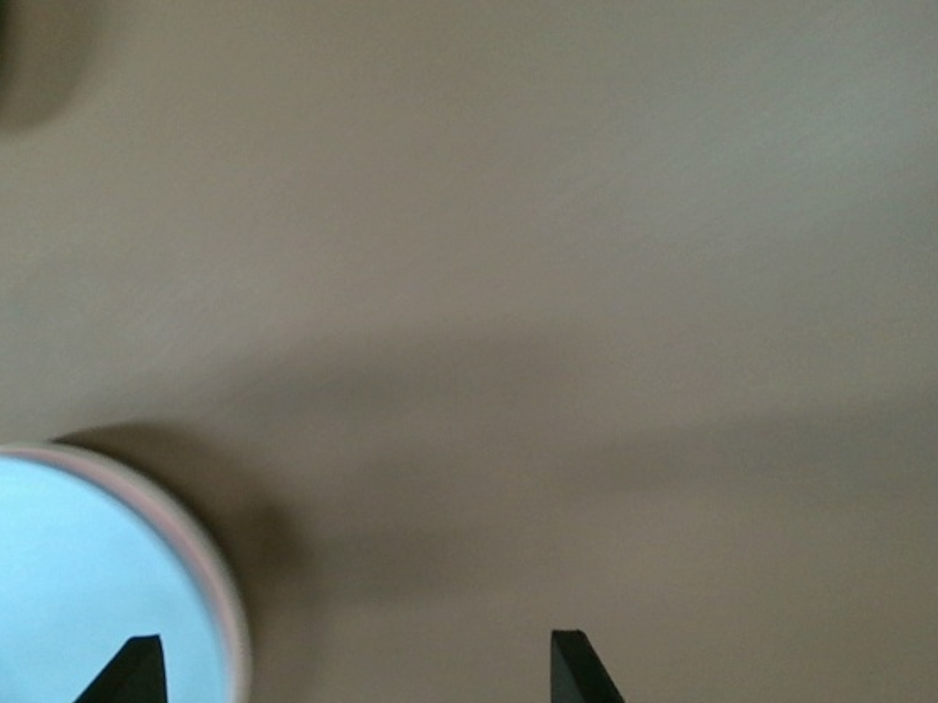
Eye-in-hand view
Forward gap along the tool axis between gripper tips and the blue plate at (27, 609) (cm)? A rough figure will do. 16 cm
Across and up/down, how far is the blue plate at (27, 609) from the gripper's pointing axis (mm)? Left by 178 mm / down by 62 mm
